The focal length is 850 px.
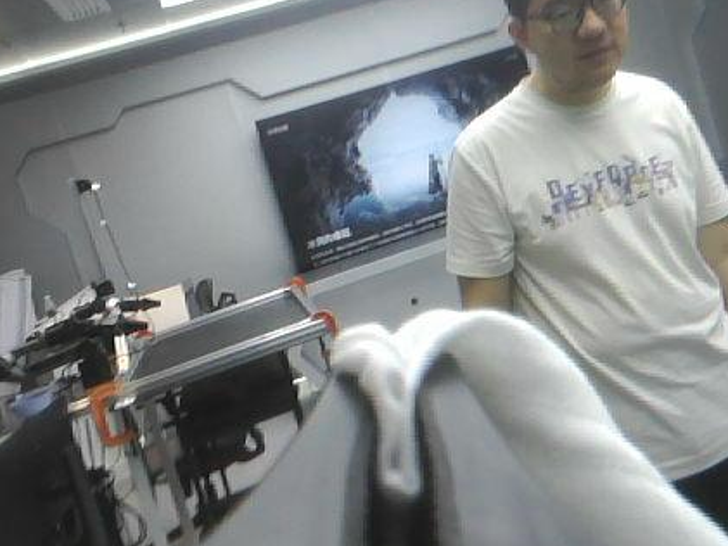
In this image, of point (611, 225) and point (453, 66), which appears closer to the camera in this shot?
point (611, 225)

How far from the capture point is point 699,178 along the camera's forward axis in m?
1.168

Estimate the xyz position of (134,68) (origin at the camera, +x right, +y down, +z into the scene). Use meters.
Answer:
(-1.352, -1.208, 4.999)

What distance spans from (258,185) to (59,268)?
4.098 feet

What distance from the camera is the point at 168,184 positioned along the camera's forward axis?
508.4 centimetres

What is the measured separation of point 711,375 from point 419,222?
400.0cm

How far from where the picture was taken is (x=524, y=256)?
1.135 m

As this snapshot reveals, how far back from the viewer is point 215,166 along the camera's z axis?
5082 millimetres

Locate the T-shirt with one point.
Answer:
(542, 387)

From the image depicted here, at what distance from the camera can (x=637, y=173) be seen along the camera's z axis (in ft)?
3.579

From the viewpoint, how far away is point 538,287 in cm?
114.2

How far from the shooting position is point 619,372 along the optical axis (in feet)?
3.705

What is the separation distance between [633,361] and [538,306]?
0.139 m

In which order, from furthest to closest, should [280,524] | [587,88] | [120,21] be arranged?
[120,21] > [587,88] > [280,524]

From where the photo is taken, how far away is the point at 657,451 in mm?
1149

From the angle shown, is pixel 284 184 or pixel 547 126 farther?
pixel 284 184

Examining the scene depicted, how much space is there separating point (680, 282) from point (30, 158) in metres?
4.638

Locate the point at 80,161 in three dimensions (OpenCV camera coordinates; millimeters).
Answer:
(-1660, -659, 5053)
